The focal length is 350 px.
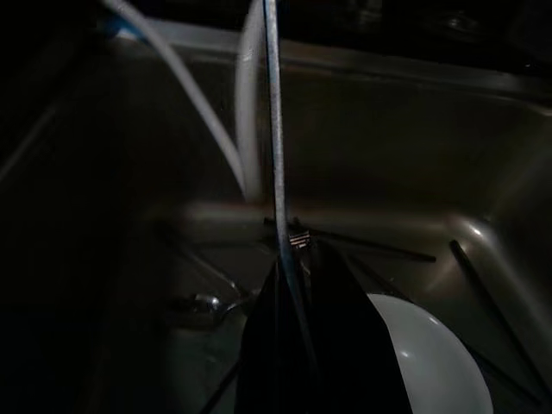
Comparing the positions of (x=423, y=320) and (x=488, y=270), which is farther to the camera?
(x=488, y=270)

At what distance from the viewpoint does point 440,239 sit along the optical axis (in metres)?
0.45

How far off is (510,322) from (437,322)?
17.2 centimetres

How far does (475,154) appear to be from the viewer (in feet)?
1.33

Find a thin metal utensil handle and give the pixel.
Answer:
(274, 129)

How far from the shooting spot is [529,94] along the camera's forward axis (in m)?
0.37

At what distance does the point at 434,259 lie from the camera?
17.07 inches

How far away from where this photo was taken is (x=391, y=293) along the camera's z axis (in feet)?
1.29

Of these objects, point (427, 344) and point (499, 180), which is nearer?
point (427, 344)

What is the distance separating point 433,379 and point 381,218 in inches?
8.46

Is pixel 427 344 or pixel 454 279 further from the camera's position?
pixel 454 279

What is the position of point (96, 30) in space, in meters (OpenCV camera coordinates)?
(-0.147, -0.136, 0.291)

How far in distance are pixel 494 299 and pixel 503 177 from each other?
0.474 ft

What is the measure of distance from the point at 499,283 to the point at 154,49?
17.49 inches

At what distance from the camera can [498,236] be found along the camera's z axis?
43.6cm

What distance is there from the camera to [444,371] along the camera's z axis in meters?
0.26

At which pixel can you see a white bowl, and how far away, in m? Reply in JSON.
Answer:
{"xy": [430, 358], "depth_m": 0.274}

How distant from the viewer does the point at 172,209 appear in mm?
399

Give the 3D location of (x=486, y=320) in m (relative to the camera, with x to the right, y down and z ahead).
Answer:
(0.232, 0.137, 0.385)
